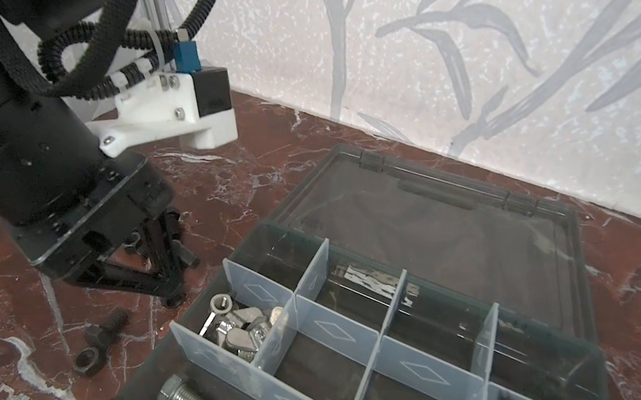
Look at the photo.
The distance from the camera to point (384, 214) comes out to 43.9 cm.
From the lens, point (12, 21) is about 13.7 cm away.
The Euclidean distance from point (617, 201) to point (356, 38) measures 40.1 cm.
The distance from the camera to point (152, 289) is 23.0 cm.
The depth of point (356, 38) exceeds that of point (572, 263) by 15.5 cm.
Point (408, 68) has a depth from the camera of 52.8 cm.
The z-distance from the camera to point (617, 201) is 47.7 cm.
